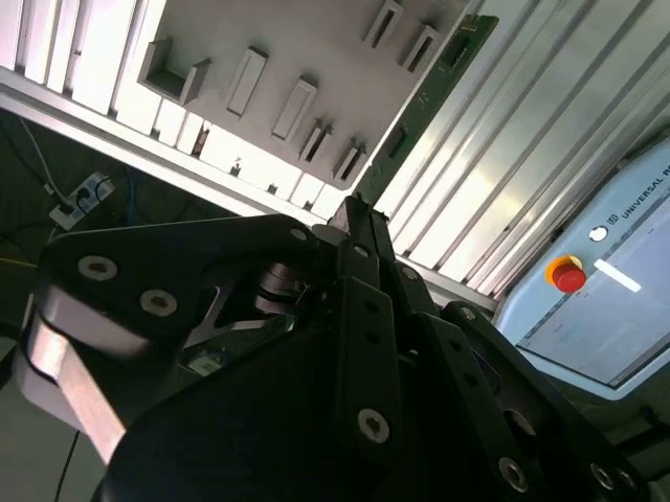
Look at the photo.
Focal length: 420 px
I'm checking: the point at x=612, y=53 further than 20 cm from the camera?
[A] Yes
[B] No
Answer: A
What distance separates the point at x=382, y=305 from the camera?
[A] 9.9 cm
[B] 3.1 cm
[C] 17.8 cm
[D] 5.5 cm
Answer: A
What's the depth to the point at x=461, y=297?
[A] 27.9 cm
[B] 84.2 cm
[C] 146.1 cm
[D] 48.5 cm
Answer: D
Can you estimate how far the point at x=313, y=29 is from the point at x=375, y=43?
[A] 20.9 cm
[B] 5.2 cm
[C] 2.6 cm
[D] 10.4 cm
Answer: B
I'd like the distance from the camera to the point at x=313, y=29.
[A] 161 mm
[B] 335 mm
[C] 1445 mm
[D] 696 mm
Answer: B
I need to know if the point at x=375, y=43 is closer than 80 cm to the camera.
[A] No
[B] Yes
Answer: B
